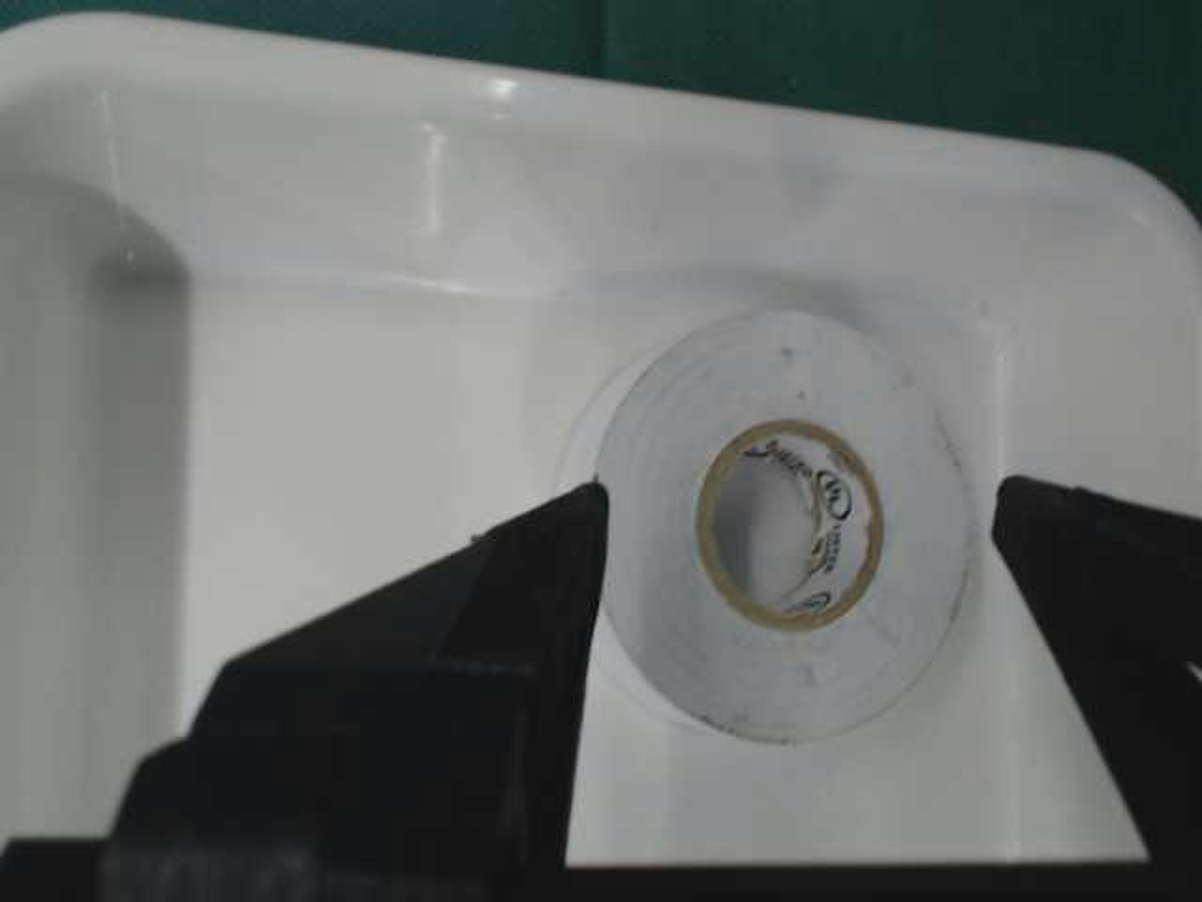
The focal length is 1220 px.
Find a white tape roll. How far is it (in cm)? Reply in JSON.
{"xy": [785, 568], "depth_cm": 22.9}
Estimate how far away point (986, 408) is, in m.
0.256
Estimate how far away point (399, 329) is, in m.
0.219
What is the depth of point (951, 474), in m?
0.217
